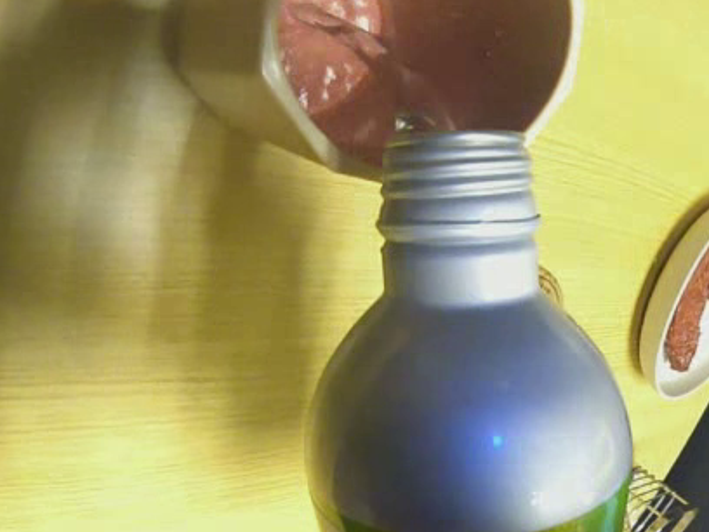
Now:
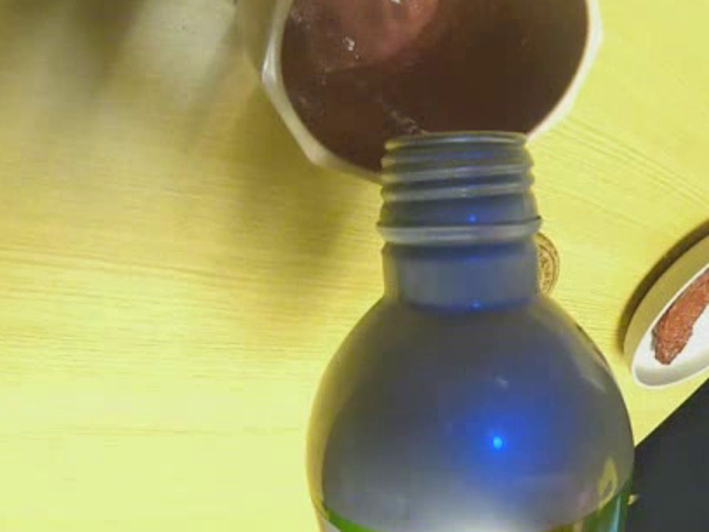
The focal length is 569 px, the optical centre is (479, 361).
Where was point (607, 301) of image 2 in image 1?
[613, 321]
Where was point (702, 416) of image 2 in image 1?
out of view
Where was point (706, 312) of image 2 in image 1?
[706, 308]
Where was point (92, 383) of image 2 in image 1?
[119, 514]
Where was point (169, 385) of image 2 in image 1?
[202, 500]
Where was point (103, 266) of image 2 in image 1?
[99, 381]
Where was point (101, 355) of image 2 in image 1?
[121, 481]
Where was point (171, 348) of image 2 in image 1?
[194, 459]
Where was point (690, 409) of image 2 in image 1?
out of view
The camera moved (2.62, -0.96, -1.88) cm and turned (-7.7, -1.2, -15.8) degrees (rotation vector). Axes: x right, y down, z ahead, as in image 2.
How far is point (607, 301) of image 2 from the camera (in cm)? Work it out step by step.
Same point in image 1: (613, 321)
Lens distortion: too large to triangulate
Estimated depth ≈ 42.4 cm
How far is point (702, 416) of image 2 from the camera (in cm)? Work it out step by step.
Same point in image 1: out of view, so can't triangulate
Estimated depth ≈ 73.4 cm
